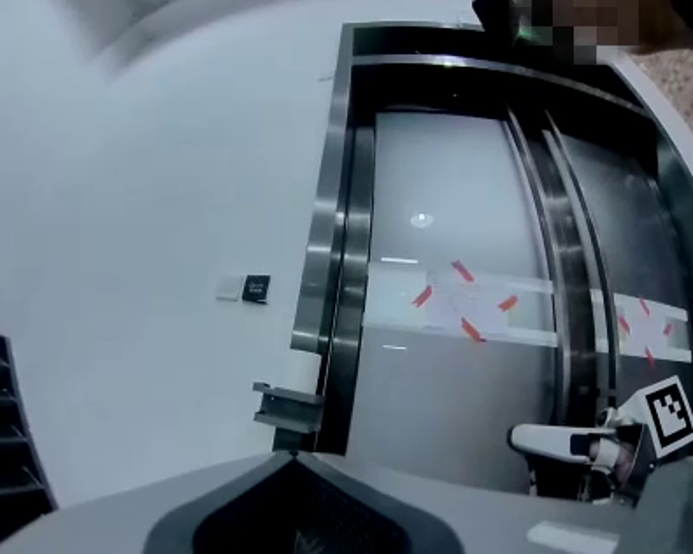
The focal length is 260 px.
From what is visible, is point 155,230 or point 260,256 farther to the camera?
point 155,230

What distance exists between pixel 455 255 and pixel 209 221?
93.3 cm

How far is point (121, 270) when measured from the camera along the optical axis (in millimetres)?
883

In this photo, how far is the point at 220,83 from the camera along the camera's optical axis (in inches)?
55.48

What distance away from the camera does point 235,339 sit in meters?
0.736

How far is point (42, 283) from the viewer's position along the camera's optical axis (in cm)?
92.7

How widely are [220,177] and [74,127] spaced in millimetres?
2599

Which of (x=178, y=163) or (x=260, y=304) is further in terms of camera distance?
(x=178, y=163)

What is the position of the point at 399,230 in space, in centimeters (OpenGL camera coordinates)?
(20.7, 18.3, -106.4)

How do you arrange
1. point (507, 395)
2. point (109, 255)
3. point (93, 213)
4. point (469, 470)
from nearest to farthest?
point (469, 470), point (507, 395), point (109, 255), point (93, 213)

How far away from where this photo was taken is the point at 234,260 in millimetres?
846

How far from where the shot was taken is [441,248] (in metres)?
1.023

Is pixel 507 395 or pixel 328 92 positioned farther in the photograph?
pixel 328 92

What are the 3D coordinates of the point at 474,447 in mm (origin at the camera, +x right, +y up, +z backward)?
(434, -521, -724)

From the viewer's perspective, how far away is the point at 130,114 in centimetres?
150.4

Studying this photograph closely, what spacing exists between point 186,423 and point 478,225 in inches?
50.13

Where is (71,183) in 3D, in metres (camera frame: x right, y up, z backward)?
(-1.918, 0.793, -1.271)

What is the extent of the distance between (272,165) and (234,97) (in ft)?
2.389

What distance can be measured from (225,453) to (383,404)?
1.692 feet

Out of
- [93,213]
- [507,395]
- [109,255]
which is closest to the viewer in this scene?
[507,395]

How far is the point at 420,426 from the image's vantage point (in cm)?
76.5

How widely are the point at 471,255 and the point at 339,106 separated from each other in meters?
0.810

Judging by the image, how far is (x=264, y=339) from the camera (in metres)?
0.733
